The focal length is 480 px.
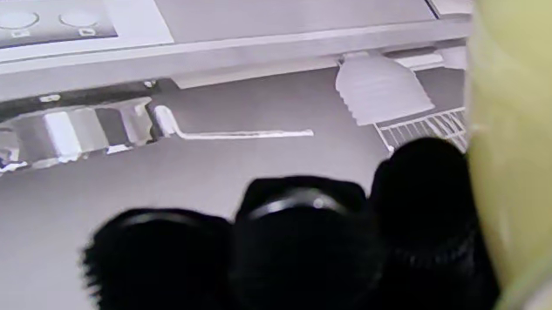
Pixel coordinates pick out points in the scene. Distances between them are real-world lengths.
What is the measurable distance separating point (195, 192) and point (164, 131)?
58 millimetres

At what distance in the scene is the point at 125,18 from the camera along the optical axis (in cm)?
44.5

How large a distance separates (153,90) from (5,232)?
0.151m

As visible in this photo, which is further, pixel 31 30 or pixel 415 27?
pixel 415 27

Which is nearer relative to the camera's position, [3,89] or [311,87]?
[3,89]

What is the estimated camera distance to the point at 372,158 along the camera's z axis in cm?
45.6

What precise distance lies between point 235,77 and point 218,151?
0.252 feet

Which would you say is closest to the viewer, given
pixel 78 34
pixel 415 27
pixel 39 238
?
pixel 39 238

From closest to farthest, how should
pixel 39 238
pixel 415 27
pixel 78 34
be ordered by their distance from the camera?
pixel 39 238 → pixel 78 34 → pixel 415 27

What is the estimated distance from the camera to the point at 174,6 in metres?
0.462

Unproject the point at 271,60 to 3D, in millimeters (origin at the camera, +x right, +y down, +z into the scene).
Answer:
(-1, -90, 471)

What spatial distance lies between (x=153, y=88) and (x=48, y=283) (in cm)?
17.0

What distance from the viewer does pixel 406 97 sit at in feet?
1.633

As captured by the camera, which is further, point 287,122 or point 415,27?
point 415,27

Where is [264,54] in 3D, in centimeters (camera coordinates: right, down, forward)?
(-0.8, -9.6, 47.2)

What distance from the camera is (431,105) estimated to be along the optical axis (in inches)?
19.80

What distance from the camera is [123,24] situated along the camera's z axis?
44.2 centimetres

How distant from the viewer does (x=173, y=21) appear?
45.7 centimetres

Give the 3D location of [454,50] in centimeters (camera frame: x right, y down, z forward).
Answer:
(21.6, -12.7, 55.4)

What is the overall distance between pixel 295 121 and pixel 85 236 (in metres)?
0.196

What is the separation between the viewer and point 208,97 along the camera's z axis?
1.439 feet

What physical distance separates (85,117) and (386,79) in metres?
0.284

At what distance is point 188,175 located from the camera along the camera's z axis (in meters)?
0.405
